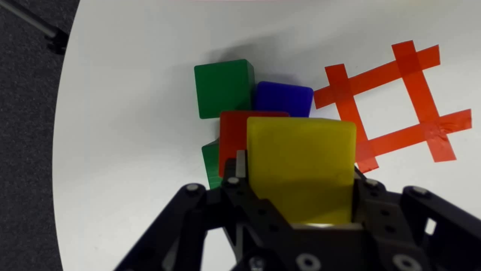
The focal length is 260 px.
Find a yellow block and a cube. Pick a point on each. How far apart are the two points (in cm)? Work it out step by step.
Yellow block: at (301, 149), depth ≈ 12.7 cm
Cube: at (279, 97), depth ≈ 22.4 cm
Offset across the image ≈ 4.0 cm
Depth offset = 22.4 - 12.7 = 9.7 cm
Distance = sqrt(offset across the image^2 + depth offset^2) = sqrt(4.0^2 + 9.7^2) = 10.5 cm
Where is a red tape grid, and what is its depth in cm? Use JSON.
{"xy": [413, 61], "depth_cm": 24.5}
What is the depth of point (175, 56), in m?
0.290
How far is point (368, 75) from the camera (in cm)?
25.4
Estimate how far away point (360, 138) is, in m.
0.263
